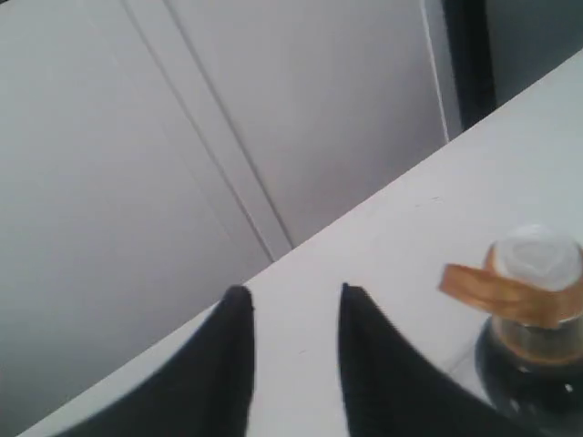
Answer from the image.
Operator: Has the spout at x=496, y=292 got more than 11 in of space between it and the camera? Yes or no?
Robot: No.
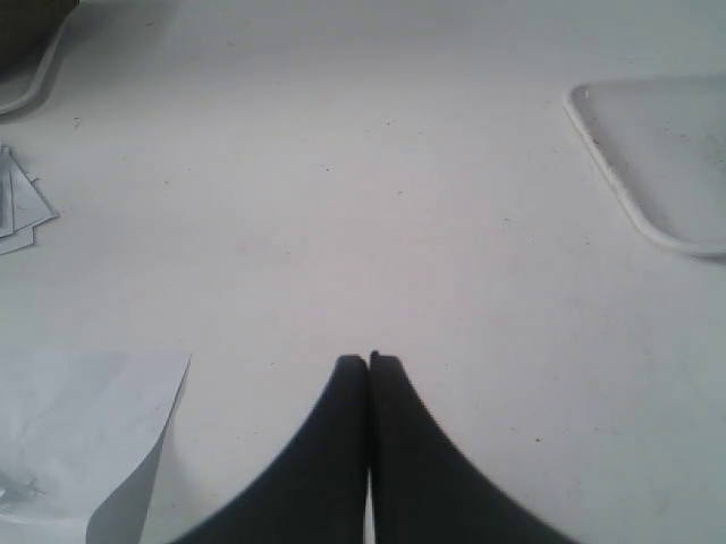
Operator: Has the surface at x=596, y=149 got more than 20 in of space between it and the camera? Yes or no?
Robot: No.
